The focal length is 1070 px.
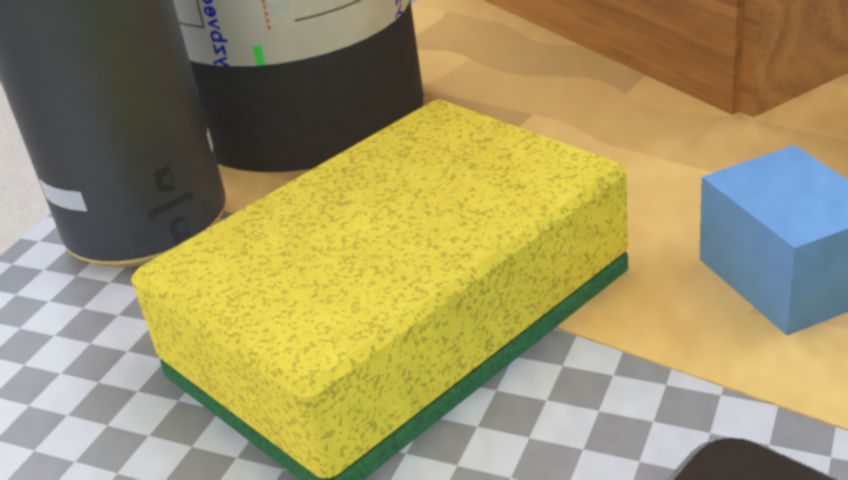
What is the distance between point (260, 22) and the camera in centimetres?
33.2

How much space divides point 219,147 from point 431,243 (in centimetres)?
13.6

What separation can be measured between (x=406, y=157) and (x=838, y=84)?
167 millimetres

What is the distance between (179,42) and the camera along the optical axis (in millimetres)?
308

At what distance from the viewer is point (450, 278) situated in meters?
0.244

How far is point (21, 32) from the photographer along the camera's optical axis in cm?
28.0

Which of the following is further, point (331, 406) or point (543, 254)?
point (543, 254)

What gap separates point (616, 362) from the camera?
0.871 ft

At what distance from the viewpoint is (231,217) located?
278 mm

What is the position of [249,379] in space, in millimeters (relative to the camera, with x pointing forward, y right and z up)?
(236, -39, -31)

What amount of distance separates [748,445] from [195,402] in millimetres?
135

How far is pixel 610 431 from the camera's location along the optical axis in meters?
0.247

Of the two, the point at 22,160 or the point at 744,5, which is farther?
the point at 22,160

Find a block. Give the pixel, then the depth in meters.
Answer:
(779,236), 0.254 meters

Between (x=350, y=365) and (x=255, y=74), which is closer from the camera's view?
(x=350, y=365)

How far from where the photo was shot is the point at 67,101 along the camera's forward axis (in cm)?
29.1

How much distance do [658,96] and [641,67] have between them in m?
0.020

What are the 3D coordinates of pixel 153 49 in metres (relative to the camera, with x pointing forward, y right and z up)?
(0.296, -0.075, 0.053)
